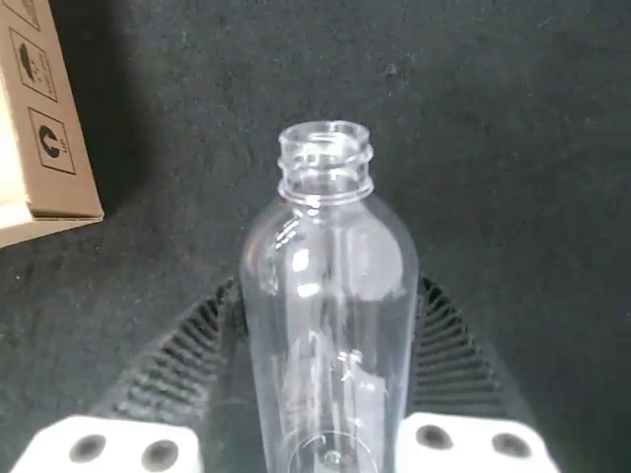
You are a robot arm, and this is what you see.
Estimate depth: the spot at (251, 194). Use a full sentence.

The depth of the spot at (251, 194) is 20.1 cm.

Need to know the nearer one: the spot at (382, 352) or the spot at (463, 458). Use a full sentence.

Of the two, the spot at (382, 352) and the spot at (463, 458), the one nearest the camera is the spot at (463, 458).

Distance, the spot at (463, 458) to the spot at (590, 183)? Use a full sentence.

distance from the spot at (463, 458) to the spot at (590, 183) is roughly 16.2 cm

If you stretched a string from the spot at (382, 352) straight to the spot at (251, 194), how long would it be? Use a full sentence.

The distance from the spot at (382, 352) to the spot at (251, 194) is 10.7 cm.

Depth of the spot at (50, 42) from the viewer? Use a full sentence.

The distance between the camera and the spot at (50, 42) comes out to 19.9 cm.

